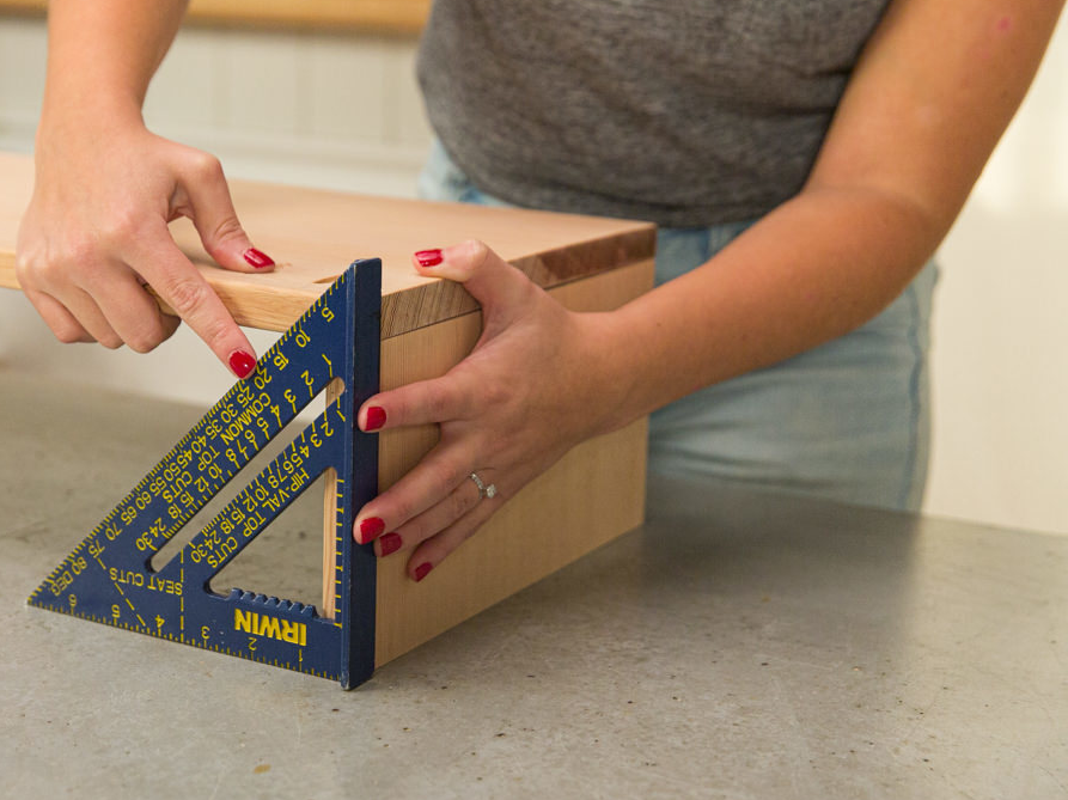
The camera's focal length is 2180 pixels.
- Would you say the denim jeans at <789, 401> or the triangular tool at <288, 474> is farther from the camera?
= denim jeans
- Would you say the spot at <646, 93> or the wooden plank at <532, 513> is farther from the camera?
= spot at <646, 93>
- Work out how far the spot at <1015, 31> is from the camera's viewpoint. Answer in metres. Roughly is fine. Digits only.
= 1.07
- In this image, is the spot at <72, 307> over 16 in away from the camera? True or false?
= True
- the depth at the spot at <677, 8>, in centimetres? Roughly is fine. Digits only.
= 117
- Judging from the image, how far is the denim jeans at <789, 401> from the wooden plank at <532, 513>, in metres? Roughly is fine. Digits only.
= 0.28
